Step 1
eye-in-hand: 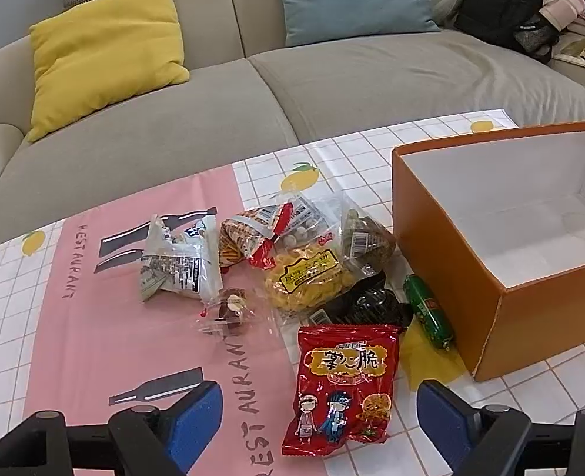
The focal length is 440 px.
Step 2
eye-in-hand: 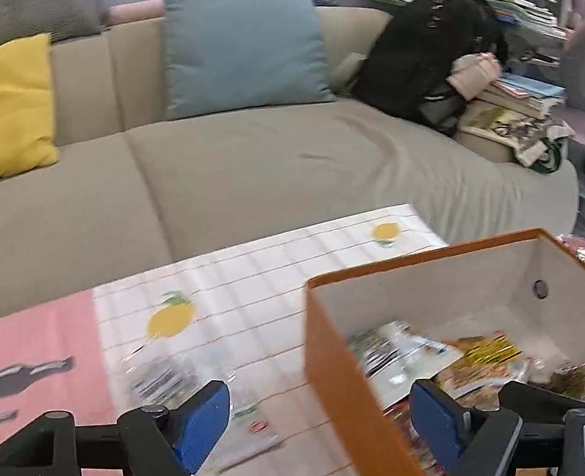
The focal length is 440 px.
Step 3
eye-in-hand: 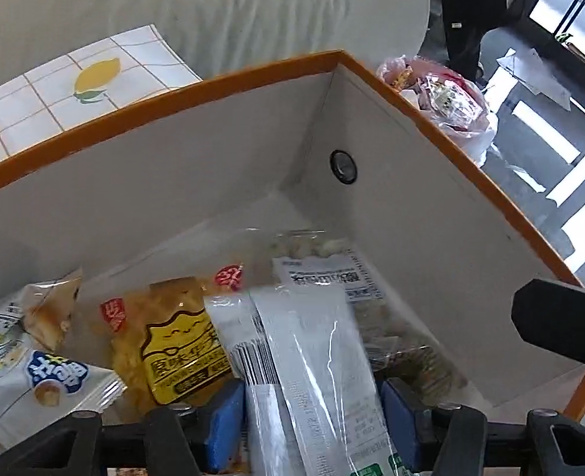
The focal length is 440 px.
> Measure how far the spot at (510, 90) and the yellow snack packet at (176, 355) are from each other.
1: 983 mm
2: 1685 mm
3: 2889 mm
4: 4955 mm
2
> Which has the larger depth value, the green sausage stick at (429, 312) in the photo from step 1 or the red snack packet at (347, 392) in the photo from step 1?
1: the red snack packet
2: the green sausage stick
2
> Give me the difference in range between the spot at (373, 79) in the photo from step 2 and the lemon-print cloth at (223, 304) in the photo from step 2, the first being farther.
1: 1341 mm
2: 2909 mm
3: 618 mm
3
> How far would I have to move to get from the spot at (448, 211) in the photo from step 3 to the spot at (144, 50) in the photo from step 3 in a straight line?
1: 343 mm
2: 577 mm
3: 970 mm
1
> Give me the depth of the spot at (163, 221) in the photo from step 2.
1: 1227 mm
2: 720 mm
2
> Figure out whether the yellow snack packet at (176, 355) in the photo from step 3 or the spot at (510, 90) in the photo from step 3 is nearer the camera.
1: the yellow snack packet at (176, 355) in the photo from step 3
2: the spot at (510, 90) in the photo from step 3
1
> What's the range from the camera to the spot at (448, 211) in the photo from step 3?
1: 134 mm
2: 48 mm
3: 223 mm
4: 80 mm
3
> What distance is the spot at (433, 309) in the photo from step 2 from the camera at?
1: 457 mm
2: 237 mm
1
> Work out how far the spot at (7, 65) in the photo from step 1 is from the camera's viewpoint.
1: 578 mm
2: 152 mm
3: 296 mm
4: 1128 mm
4
